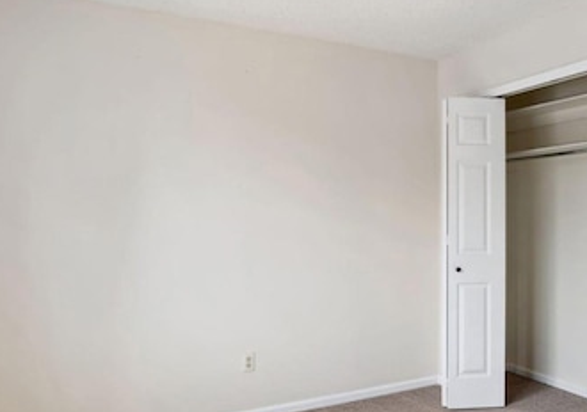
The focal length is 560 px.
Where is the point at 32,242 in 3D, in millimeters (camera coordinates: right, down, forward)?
(-1364, 201, 3149)

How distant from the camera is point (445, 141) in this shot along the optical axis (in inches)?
145

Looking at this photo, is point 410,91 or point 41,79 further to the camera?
point 410,91

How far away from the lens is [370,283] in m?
3.98

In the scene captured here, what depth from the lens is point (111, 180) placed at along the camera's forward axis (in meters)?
3.31

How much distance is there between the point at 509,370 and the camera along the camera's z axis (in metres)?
4.43

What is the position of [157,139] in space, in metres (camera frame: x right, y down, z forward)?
(-0.78, -0.38, 3.42)

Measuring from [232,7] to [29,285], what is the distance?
1902mm

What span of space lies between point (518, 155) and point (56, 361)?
338 centimetres

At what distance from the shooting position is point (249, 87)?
3.67m

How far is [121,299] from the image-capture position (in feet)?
10.8

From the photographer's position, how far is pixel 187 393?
343 cm

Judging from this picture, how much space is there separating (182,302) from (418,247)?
1800 millimetres

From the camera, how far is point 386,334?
402cm

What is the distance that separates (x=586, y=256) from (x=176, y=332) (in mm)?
2835

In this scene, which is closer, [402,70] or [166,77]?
[166,77]

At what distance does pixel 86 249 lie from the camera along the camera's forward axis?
10.7 ft

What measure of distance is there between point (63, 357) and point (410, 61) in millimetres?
3061

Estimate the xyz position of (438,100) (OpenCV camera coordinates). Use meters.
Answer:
(1.15, -0.83, 4.31)

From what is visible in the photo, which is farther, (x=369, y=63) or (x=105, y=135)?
(x=369, y=63)

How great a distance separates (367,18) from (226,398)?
2.53 m
